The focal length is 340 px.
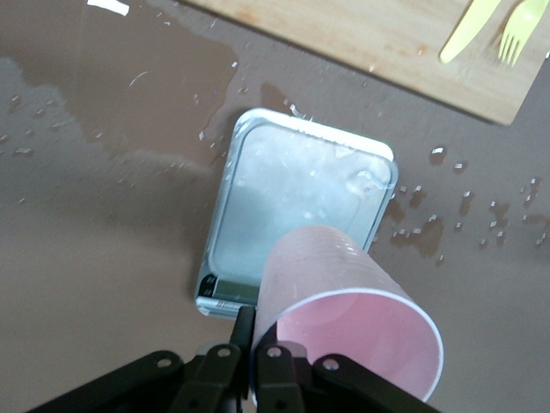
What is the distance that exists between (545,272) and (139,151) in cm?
47.9

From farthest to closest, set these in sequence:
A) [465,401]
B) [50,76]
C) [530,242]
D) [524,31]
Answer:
[465,401] → [530,242] → [524,31] → [50,76]

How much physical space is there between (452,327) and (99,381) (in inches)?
16.88

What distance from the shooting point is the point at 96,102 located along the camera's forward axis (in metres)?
0.281

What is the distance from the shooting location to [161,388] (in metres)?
0.105

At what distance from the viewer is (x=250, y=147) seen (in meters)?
0.272

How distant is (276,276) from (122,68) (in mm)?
223

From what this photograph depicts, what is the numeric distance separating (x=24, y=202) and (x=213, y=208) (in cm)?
16.4

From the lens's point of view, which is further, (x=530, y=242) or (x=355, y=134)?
(x=530, y=242)

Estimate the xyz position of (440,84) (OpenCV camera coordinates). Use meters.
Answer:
(0.147, -0.109, 0.301)

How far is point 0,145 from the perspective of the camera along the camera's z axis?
282mm

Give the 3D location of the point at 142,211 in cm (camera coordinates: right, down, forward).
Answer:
(-12.3, 0.5, 31.6)

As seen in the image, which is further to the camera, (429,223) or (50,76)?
(429,223)

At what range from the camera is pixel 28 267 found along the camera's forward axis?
31.9cm

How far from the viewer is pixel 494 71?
30.3cm

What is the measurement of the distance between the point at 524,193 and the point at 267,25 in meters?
0.321

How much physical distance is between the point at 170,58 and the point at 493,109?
0.296 metres

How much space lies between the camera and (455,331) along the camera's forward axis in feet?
1.376

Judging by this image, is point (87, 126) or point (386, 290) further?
point (87, 126)

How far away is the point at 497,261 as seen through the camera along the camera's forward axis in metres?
0.392

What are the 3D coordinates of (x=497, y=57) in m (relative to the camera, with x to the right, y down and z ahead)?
(0.197, -0.132, 0.298)

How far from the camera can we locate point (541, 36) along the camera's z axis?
0.975ft

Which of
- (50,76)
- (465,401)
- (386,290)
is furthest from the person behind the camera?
(465,401)
